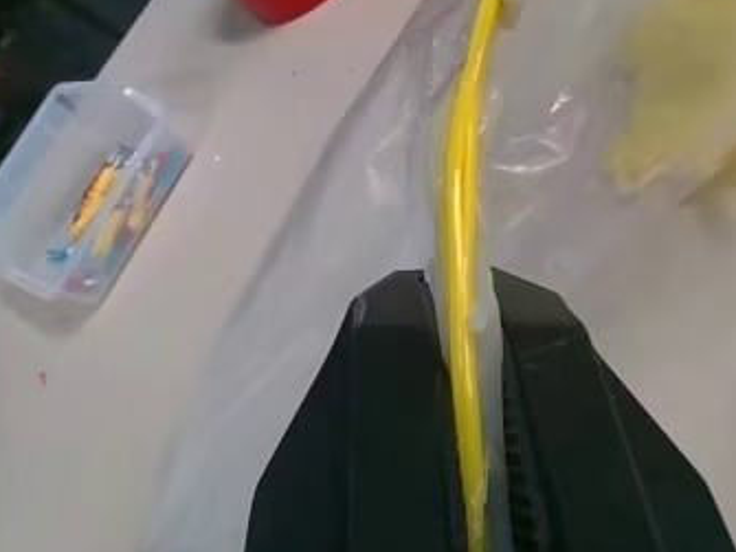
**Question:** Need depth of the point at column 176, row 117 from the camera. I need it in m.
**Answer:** 0.438 m

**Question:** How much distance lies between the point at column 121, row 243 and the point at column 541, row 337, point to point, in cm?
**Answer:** 33.6 cm

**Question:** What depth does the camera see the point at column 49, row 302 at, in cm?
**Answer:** 41.9 cm

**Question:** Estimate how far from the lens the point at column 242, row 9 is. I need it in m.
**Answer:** 0.454 m

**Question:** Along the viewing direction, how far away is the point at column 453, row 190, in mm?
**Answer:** 78 mm

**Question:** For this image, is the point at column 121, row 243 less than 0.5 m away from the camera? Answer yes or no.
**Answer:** yes

